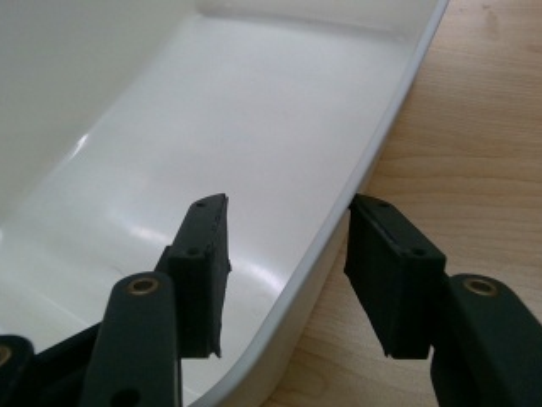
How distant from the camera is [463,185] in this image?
0.619 feet

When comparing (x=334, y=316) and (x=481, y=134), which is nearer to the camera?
(x=334, y=316)

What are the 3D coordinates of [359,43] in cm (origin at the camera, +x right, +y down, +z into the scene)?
(6.2, -11.1, 25.7)

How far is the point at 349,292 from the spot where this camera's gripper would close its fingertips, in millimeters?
69

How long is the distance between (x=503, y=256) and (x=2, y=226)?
0.855 ft

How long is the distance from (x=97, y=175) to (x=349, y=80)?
169mm

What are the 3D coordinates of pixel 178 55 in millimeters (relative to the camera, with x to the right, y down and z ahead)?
(-69, -111, 272)

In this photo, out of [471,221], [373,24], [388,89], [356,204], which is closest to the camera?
[356,204]

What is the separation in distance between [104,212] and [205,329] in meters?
0.152

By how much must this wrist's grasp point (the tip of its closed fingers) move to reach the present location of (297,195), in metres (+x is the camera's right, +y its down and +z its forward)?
(0.009, -0.013, 0.084)

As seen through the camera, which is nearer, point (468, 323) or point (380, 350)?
point (468, 323)

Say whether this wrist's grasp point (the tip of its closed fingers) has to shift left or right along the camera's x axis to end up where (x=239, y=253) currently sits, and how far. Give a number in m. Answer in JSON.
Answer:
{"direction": "left", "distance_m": 0.020}

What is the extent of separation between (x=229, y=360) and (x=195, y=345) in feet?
0.279

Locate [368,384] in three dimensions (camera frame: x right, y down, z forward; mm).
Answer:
(38, 71, 146)

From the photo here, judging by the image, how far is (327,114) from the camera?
22.6 centimetres

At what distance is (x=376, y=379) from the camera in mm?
147

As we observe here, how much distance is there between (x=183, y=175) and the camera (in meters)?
0.212

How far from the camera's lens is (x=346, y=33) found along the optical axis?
10.39 inches

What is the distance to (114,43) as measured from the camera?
246 mm

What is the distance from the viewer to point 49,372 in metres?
0.059

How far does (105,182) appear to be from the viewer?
0.215m

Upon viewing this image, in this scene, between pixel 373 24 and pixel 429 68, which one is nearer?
pixel 429 68

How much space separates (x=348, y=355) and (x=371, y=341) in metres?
0.011

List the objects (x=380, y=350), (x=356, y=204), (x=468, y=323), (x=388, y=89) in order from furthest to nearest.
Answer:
1. (x=388, y=89)
2. (x=380, y=350)
3. (x=356, y=204)
4. (x=468, y=323)

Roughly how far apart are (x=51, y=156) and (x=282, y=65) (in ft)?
0.531

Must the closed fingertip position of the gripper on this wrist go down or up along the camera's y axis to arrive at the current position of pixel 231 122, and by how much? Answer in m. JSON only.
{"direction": "up", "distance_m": 0.059}

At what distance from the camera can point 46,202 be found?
0.692 feet
